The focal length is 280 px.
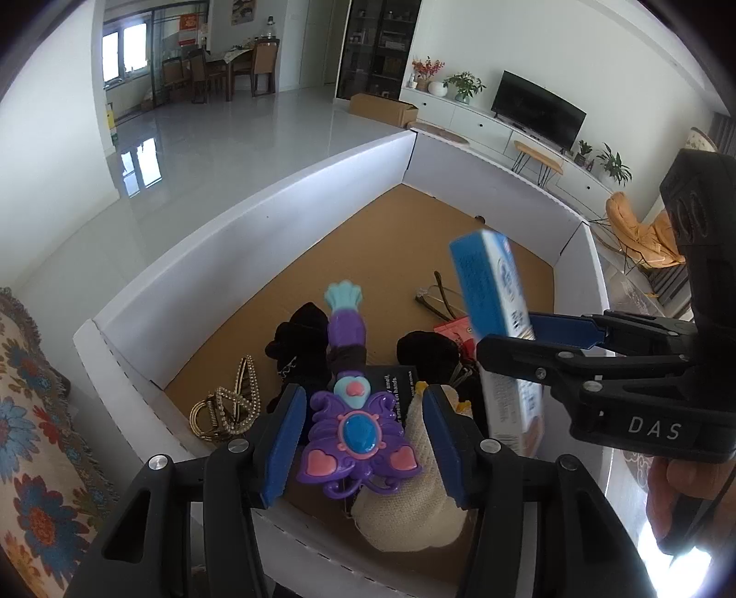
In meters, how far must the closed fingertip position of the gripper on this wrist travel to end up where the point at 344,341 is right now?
0.035

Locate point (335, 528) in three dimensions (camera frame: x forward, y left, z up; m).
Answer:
(0.153, 0.017, -0.141)

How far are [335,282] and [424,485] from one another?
0.679ft

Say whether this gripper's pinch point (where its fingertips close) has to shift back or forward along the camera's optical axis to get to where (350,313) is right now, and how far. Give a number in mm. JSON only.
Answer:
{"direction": "forward", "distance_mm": 36}

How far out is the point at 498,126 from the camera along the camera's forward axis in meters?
2.001

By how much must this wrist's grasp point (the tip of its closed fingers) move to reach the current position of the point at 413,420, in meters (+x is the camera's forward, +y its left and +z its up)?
(0.022, -0.030, -0.023)

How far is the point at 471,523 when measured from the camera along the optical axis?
162 mm

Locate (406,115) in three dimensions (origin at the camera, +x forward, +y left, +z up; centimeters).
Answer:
(219.1, -44.7, 196.4)

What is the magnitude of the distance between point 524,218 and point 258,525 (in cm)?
46.5

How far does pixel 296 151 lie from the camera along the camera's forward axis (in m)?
1.701

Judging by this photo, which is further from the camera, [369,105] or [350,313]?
[369,105]

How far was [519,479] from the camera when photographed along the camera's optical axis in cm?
6.0

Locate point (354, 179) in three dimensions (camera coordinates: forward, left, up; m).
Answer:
(0.290, 0.006, 0.157)

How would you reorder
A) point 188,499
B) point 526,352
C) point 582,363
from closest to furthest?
point 188,499, point 582,363, point 526,352

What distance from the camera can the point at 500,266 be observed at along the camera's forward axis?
136mm

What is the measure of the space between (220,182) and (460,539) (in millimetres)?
1797

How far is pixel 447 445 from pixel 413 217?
0.345m

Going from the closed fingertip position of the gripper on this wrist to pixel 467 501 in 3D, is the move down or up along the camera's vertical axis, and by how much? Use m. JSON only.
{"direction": "down", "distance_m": 0.018}

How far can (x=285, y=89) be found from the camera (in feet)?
9.831

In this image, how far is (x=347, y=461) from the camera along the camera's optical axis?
0.348 ft

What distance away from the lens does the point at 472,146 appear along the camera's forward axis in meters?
2.287

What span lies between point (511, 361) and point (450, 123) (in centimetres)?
302.9

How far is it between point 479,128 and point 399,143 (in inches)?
104.56

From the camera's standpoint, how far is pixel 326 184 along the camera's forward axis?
25.2 centimetres

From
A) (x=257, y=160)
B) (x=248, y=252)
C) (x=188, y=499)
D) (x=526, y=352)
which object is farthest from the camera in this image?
(x=257, y=160)

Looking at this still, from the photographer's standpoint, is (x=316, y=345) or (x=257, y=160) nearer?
(x=316, y=345)

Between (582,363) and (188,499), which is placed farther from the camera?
(582,363)
